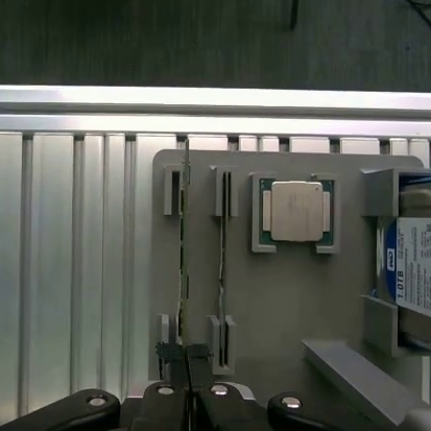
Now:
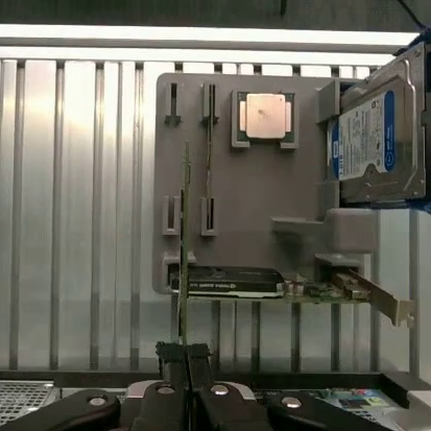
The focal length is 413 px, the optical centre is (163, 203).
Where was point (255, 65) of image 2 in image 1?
[281, 137]
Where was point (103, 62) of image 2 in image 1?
[84, 134]
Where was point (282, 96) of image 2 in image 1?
[318, 184]
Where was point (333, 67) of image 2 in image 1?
[382, 139]
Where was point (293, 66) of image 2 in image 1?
[331, 138]
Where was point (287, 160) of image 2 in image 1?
[323, 266]
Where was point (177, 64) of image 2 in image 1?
[180, 136]
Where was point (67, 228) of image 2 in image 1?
[37, 351]
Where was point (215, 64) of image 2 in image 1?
[229, 136]
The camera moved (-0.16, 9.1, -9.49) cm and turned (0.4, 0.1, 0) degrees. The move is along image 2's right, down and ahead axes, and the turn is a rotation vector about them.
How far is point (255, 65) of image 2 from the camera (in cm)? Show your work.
Same point in image 1: (281, 137)
Lens distortion: small
Corrected for the turn = (281, 137) rotated by (-0.4, -0.1, 0) degrees = (280, 140)
Shift in y = 140 - 65 = 75 px
Pixels from centre = 140 - 203 = -63 px
Depth = (focal length * move down - pixels from centre * move ahead) / shift = (413 * 9.1 - (-63) * (-9.49)) / 75 = (3758.3 - 597.87) / 75 = 3160.43 / 75 = 42.1 cm
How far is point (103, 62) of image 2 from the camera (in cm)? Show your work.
Same point in image 1: (84, 134)
Lens distortion: small
Corrected for the turn = (84, 134) rotated by (-0.4, -0.1, 0) degrees = (83, 137)
Shift in y = 137 - 62 = 75 px
Pixels from centre = 137 - 203 = -66 px
Depth = (focal length * move down - pixels from centre * move ahead) / shift = (413 * 9.1 - (-66) * (-9.49)) / 75 = (3758.3 - 626.34) / 75 = 3131.96 / 75 = 41.8 cm
